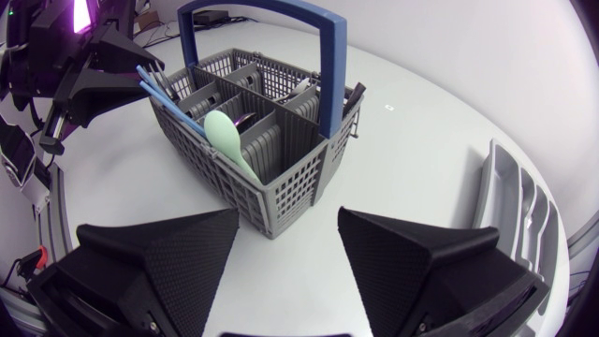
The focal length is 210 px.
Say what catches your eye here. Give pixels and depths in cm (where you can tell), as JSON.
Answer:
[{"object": "basket", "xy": [253, 140], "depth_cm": 19.0}, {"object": "organizer", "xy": [511, 202]}]

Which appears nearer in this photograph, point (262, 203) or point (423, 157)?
point (262, 203)

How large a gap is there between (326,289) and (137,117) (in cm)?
46.9

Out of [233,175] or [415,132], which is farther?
[415,132]

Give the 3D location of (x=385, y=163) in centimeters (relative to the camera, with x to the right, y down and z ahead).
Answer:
(14.3, 0.8, 30.2)

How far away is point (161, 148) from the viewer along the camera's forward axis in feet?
1.02

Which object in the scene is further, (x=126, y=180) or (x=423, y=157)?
(x=423, y=157)

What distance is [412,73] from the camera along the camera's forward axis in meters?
0.52

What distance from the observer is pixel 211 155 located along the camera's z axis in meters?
0.15

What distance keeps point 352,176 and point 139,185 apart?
31.5 cm

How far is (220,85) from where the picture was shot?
0.768ft

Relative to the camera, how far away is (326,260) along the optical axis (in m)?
0.21

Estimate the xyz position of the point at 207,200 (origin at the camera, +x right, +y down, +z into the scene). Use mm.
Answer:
(-107, 55, 255)

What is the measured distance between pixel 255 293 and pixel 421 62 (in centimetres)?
68.3

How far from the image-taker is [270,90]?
291 millimetres

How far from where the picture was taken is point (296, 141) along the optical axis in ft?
0.66

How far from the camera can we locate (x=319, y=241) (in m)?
0.23

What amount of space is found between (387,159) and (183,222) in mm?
306
